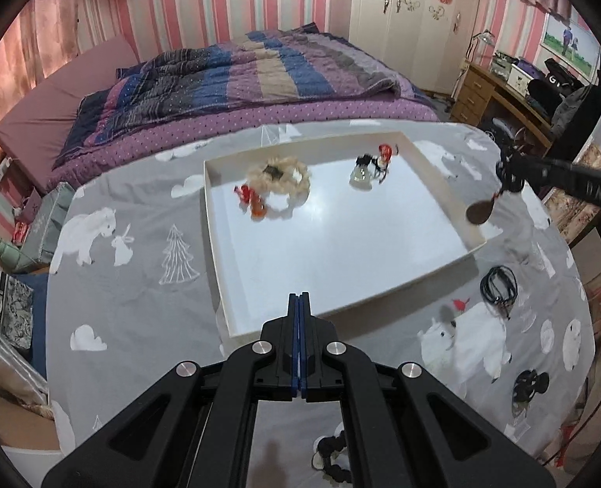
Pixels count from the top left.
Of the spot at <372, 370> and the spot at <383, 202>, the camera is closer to the spot at <372, 370>.
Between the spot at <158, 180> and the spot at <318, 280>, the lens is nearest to the spot at <318, 280>.
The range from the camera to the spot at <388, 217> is 302 millimeters.
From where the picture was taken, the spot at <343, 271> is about 262 millimeters away.
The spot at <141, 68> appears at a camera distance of 1152 millimeters.
